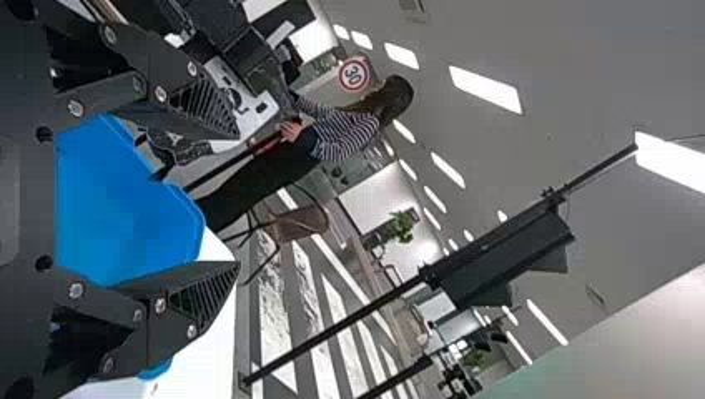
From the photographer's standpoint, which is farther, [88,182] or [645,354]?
[645,354]

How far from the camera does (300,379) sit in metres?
2.548

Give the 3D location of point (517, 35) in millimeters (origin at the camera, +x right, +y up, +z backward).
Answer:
(1274, 1296, -2860)

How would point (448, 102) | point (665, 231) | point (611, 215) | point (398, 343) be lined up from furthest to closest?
point (398, 343) → point (448, 102) → point (611, 215) → point (665, 231)

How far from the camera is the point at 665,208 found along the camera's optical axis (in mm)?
2343

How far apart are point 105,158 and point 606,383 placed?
7.430 ft

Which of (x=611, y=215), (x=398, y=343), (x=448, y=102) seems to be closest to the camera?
(x=611, y=215)

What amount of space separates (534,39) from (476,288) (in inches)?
79.49

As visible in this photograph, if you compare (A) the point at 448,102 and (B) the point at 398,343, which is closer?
(A) the point at 448,102

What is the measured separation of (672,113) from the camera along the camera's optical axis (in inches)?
75.58

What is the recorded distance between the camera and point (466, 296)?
181.9 centimetres

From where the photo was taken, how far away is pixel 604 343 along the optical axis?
1.919 metres

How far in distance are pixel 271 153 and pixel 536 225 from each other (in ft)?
4.747

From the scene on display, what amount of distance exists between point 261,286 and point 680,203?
289.3cm

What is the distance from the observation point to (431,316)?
1007.7 centimetres

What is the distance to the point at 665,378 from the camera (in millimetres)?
1696

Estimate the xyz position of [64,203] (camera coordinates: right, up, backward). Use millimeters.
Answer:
(-376, -7, -458)

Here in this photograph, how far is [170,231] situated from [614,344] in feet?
7.346

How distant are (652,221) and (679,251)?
0.241 meters

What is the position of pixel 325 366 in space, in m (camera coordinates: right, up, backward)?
(-0.286, -1.460, -3.110)

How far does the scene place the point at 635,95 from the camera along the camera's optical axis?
2.108 m

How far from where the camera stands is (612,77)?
2208 millimetres

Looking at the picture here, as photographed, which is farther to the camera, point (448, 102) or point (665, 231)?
point (448, 102)
